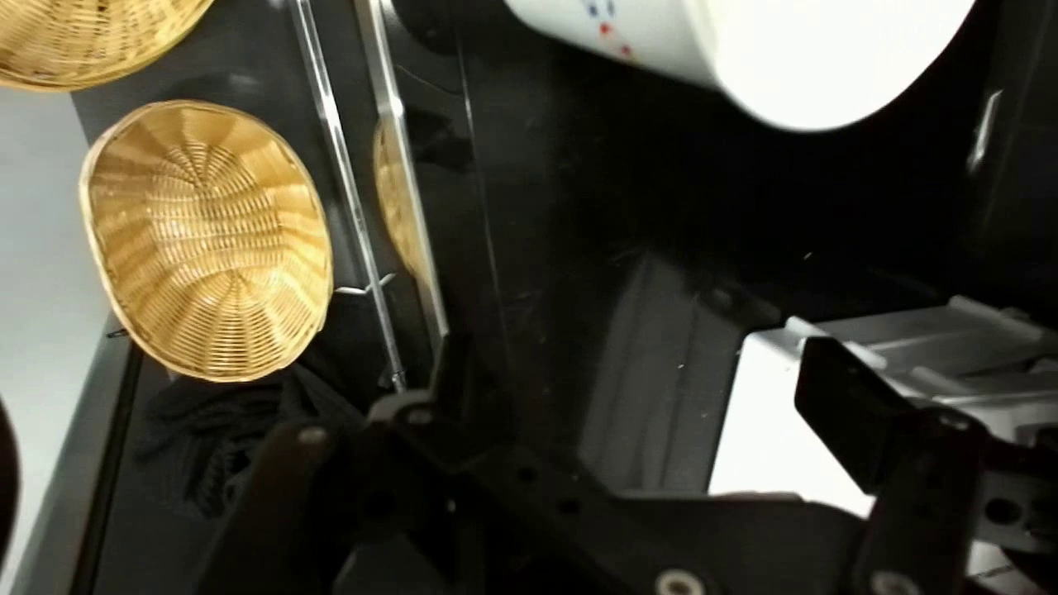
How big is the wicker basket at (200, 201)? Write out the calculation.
Actual size: about 22.7 cm
Opposite edges: (165, 103), (256, 377)
Size in the image = sqrt((256 - 165)^2 + (377 - 103)^2) = 289 px
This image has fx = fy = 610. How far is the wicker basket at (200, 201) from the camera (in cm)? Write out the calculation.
Depth = focal length * actual size / size in the image = 610 * 22.7 / 289 = 47.9 cm
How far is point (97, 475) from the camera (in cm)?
67.8
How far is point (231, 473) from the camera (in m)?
0.56
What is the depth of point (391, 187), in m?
0.51
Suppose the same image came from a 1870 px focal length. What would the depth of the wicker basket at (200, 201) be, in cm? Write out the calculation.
Depth = focal length * actual size / size in the image = 1870 * 22.7 / 289 = 146.9 cm
